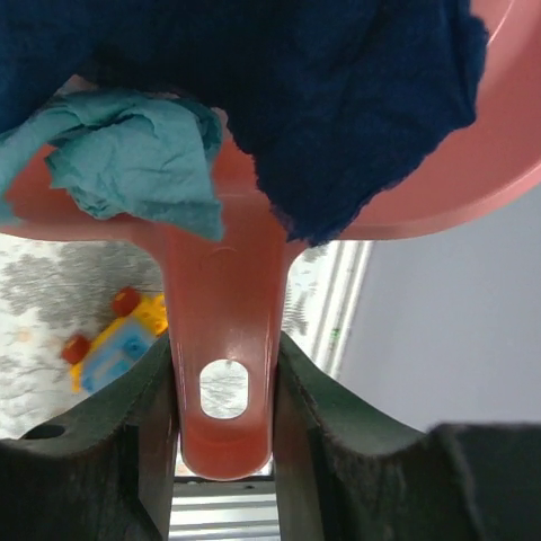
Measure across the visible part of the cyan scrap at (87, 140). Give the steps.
True size ≈ 2.0 cm
Opposite edges: (83, 211), (90, 92)
Size in pixels = √((90 − 83)² + (211 − 92)²) = 119 px
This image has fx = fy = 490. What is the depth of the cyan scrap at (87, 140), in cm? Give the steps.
Distance = focal length × true size ÷ size in pixels = 490 × 2.0 ÷ 119 = 8.2 cm
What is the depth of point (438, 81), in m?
0.074
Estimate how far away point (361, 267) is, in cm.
52.1
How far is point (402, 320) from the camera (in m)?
0.483
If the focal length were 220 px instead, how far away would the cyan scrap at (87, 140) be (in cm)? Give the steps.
Distance = focal length × true size ÷ size in pixels = 220 × 2.0 ÷ 119 = 3.7 cm
